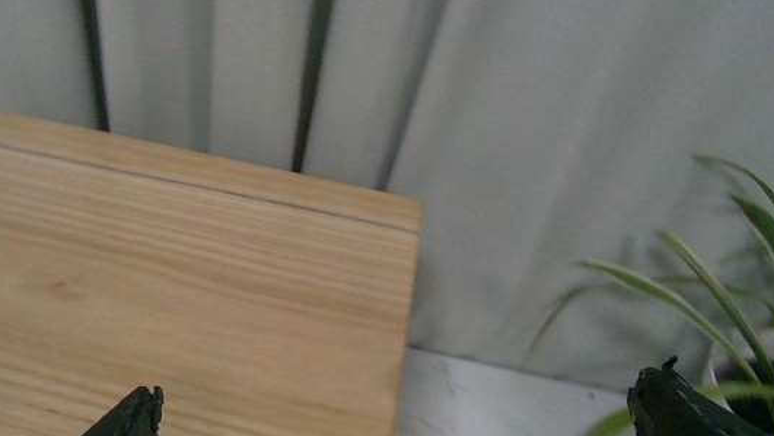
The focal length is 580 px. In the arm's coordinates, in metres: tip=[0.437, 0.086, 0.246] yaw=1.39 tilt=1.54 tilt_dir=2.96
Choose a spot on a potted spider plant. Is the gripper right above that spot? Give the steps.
Potted spider plant: pixel (749, 368)
Spot straight below the gripper: below the image
Offset right in the image ≈ 0.324 m
Offset up in the image ≈ 0.240 m
Image right, in the arm's axes = (cos(yaw), sin(yaw)) = (cos(1.39), sin(1.39)) = (0.180, 0.984)
Image up, in the arm's axes = (-sin(yaw), cos(yaw)) = (-0.984, 0.180)
Move = offset right × image right + offset up × image up = 0.324 × (0.180, 0.984) + 0.240 × (-0.984, 0.180) = (-0.178, 0.362) m
New position = tip + move = (0.437, 0.086) + (-0.178, 0.362) = (0.259, 0.448) m
Distance to move = √((-0.178)² + 0.362²) = 0.403 m
Lined up (within 0.02 m)? 0.403 ≥ 0.02, so no
